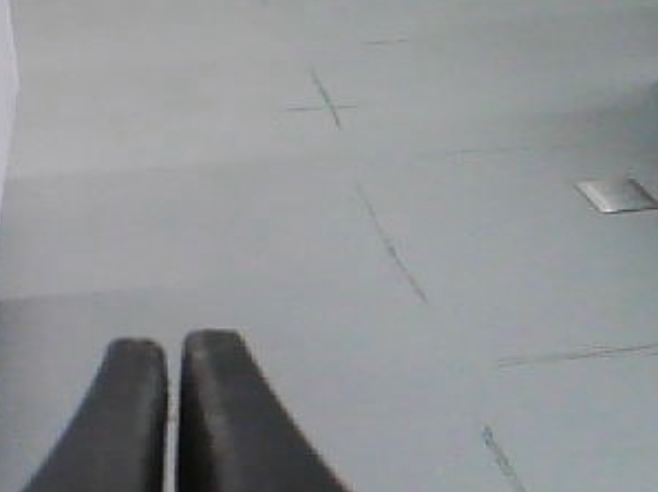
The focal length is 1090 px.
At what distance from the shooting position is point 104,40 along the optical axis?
2.970 m

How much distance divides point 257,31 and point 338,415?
70.12 inches

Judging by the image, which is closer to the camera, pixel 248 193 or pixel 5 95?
pixel 5 95

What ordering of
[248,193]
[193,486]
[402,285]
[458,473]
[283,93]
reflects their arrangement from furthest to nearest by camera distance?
1. [283,93]
2. [248,193]
3. [402,285]
4. [458,473]
5. [193,486]

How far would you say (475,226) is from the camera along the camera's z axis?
2.172 metres

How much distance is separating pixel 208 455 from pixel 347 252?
190.3 centimetres

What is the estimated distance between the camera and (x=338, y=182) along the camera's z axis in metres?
2.314

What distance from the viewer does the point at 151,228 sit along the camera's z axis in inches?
81.28

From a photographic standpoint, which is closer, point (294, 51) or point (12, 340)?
point (12, 340)

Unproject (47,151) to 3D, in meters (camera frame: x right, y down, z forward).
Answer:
(-0.622, -0.207, 2.353)

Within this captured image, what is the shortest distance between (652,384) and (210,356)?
174.2 centimetres

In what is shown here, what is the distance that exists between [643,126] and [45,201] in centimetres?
137.2

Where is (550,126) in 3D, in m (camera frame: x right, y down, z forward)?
(0.508, -0.280, 2.611)

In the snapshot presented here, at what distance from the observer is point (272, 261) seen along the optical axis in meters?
1.967

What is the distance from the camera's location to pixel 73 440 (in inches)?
3.57

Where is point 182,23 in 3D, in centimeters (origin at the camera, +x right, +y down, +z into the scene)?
(-42.1, -64.6, 309.7)

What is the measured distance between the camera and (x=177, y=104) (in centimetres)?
257.6

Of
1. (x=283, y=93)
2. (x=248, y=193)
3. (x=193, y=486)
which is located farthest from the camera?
(x=283, y=93)

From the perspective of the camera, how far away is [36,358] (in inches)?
67.08

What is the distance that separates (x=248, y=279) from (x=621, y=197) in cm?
82.0

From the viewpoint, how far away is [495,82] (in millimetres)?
2851

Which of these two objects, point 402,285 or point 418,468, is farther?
point 402,285

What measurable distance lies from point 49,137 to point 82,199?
1.066 feet
